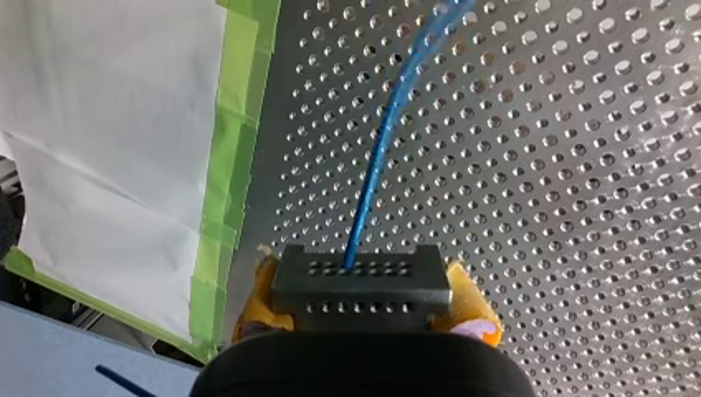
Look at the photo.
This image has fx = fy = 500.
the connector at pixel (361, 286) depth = 0.117 m
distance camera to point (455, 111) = 0.360 m
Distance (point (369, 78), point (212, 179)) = 0.190 m
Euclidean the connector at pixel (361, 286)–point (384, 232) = 0.326 m
